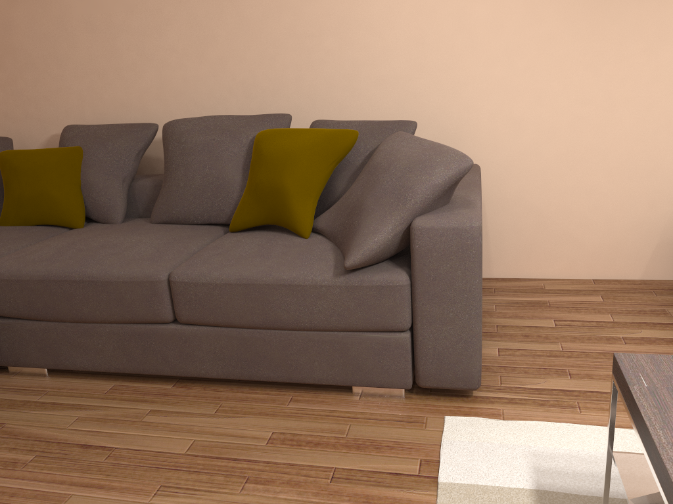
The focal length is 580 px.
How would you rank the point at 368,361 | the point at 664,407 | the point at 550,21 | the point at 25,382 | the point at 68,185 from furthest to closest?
the point at 68,185 > the point at 550,21 > the point at 25,382 > the point at 368,361 > the point at 664,407

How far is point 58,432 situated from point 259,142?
1572 millimetres

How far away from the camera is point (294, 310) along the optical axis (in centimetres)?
235

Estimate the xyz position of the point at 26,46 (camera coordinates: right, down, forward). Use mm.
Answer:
(-2050, -1363, 3855)

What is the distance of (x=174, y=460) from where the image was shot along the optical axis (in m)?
2.12

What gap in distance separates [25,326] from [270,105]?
186 centimetres

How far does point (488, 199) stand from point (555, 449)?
1.78 metres

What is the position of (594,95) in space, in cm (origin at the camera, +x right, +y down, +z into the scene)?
(141, -86, 318)

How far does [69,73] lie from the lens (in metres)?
3.85

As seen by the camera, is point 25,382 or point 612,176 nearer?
point 25,382

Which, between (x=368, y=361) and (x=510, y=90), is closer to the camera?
(x=368, y=361)

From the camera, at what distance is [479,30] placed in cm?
321

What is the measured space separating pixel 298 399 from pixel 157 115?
2264mm

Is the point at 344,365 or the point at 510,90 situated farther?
the point at 510,90

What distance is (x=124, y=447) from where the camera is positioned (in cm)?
221

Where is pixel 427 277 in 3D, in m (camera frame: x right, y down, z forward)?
(0.34, 0.10, 2.19)

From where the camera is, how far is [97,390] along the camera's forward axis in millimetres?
2646

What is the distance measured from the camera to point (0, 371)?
9.50 feet

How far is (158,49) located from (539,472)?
320cm

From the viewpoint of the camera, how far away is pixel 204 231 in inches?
119

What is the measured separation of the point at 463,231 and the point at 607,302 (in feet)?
4.93

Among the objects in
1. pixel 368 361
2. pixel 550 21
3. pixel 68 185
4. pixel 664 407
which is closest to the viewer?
pixel 664 407

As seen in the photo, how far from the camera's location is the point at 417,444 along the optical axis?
2105 millimetres
